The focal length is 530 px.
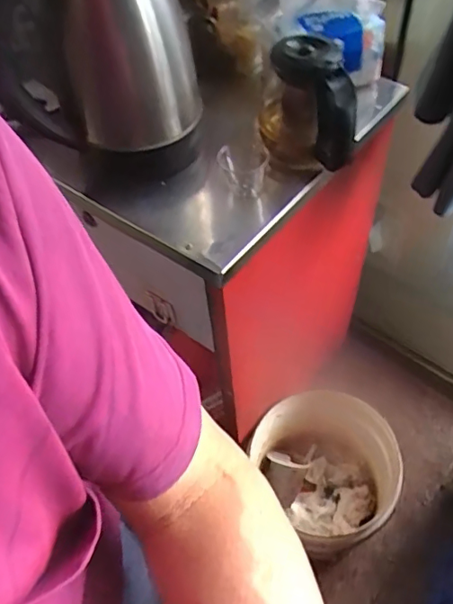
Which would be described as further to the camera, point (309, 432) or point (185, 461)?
point (309, 432)

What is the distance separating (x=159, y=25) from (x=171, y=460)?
0.472 meters

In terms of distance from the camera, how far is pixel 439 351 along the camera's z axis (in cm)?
143.5

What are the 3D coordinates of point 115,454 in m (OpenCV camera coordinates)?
(-0.057, 0.079, 0.279)

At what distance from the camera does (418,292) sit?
1.369 meters

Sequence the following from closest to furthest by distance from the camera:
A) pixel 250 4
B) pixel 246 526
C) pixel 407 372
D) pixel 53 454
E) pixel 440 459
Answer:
pixel 53 454 < pixel 246 526 < pixel 250 4 < pixel 440 459 < pixel 407 372

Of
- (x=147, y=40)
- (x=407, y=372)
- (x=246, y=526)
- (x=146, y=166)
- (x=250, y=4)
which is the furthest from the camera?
(x=407, y=372)

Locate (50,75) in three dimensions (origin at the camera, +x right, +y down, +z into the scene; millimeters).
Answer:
(-181, -235, 586)

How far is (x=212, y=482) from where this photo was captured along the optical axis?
12.59 inches

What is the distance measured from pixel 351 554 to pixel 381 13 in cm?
96.7

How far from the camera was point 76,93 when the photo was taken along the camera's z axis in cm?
59.7

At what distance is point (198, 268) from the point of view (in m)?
0.576

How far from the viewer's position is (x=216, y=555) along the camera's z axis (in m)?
0.295

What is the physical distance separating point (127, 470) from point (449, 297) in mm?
1190

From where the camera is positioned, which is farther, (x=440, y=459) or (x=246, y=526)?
(x=440, y=459)

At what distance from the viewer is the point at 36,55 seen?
57.7 centimetres

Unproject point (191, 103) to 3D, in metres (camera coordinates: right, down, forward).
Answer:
(-0.040, -0.237, 0.661)

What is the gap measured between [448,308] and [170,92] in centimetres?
97.7

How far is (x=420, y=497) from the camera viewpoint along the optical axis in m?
1.094

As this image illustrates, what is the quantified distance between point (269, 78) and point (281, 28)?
65mm

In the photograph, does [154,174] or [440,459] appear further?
[440,459]

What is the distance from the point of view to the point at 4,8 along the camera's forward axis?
0.549 meters

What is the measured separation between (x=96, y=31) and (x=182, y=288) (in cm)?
28.1
